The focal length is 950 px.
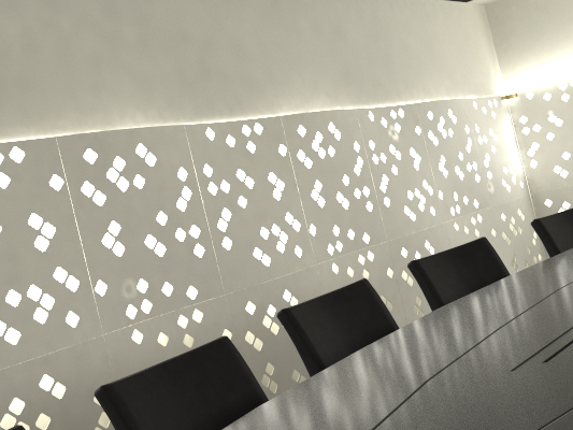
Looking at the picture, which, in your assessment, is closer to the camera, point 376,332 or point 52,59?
point 376,332

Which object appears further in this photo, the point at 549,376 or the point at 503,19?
the point at 503,19

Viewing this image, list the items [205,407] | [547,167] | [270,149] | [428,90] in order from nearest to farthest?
1. [205,407]
2. [270,149]
3. [428,90]
4. [547,167]

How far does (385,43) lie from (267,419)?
11.8ft

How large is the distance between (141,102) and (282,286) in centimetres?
91

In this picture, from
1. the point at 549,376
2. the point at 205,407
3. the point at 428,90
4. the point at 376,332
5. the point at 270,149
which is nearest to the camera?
the point at 549,376

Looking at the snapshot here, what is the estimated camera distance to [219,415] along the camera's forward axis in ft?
6.81

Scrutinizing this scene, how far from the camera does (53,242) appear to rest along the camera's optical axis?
304 cm

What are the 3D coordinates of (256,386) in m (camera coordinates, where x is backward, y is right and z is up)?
(-2.18, -0.07, -0.39)

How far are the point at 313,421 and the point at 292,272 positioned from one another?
2.34m

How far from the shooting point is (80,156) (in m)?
3.17

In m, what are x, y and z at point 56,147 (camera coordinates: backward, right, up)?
(-3.12, -0.73, 0.22)

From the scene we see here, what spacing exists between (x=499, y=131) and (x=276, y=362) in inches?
105

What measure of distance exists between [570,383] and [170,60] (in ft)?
8.57

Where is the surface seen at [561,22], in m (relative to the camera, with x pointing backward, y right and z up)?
(-5.80, 1.72, 1.21)

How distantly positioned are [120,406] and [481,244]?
5.68 ft

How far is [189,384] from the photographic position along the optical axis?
207cm

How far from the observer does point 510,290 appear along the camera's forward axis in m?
2.50

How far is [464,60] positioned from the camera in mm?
5714

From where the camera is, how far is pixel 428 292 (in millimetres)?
2998

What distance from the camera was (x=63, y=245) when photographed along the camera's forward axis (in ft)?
10.1

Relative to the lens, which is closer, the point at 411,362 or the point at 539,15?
the point at 411,362

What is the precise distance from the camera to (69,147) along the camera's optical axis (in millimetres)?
3148
